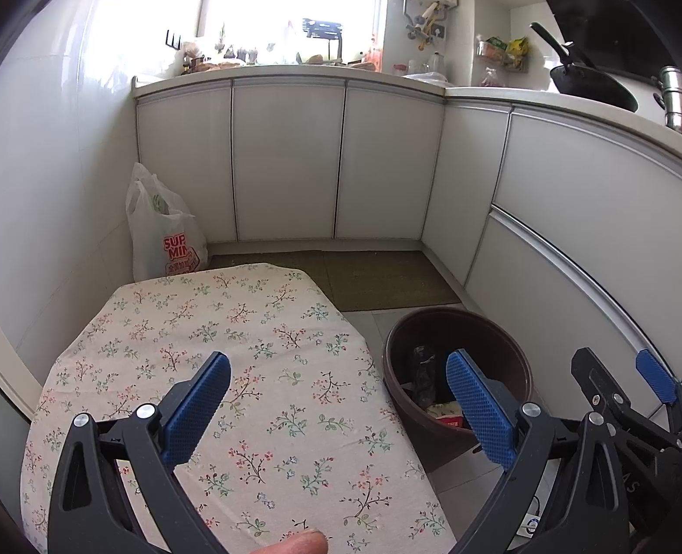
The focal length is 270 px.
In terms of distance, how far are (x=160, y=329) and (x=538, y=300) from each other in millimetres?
858

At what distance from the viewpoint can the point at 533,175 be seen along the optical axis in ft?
1.760

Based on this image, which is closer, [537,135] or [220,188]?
[537,135]

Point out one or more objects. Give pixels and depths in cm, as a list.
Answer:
- white plastic bag (163,236): 77.0 cm
- floral tablecloth (239,340): 41.2 cm

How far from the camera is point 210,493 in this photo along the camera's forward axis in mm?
205

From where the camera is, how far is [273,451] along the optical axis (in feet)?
0.882

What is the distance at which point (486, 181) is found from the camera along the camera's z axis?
2.392 feet

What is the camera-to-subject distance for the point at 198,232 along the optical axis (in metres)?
0.920

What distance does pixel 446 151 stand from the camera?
926mm

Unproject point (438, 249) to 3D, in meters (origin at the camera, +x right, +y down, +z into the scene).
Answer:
(0.408, -0.115, 1.069)

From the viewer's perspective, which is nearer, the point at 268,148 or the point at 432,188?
the point at 268,148

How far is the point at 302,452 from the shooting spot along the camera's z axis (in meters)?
0.273

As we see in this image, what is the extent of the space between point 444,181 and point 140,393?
3.712 feet

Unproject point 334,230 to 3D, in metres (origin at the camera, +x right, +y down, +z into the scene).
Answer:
(-0.028, -0.198, 1.123)

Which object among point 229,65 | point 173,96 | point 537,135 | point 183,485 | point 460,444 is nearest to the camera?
point 183,485

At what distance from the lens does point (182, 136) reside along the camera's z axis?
767mm

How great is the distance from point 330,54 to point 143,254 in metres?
1.247

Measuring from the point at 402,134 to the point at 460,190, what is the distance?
0.315 meters
